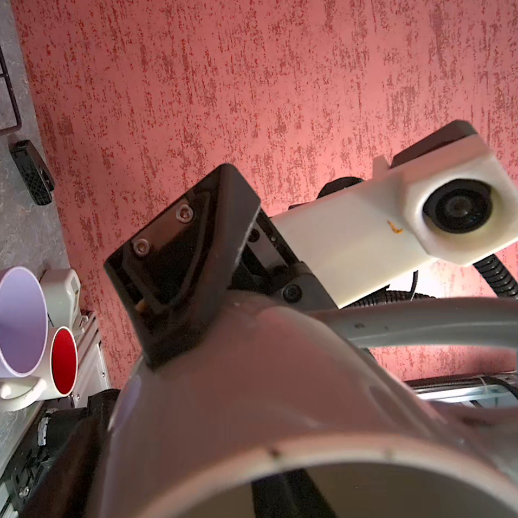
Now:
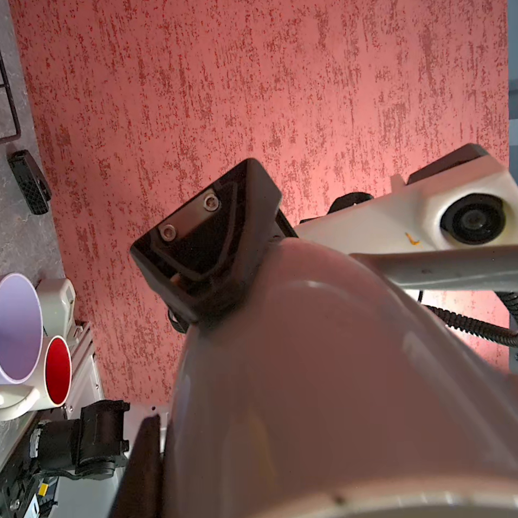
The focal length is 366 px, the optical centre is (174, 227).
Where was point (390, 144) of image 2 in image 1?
[398, 129]
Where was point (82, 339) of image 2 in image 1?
[87, 328]
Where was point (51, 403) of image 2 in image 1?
[57, 393]
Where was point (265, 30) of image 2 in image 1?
[270, 12]
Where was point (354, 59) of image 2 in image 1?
[362, 41]
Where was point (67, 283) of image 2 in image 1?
[72, 273]
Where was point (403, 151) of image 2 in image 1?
[411, 135]
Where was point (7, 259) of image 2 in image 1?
[12, 250]
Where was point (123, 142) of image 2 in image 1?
[126, 130]
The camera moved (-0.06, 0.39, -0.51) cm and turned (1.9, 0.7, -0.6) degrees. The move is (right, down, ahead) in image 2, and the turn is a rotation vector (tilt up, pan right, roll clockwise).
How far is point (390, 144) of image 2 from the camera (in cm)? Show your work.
Match in image 1: (398, 129)
Lens distortion: small, but non-square pixels can throw off triangulation
Depth ≈ 75.2 cm
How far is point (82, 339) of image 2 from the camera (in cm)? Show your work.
Match in image 1: (87, 328)
Lens distortion: small, but non-square pixels can throw off triangulation
Depth ≈ 79.7 cm
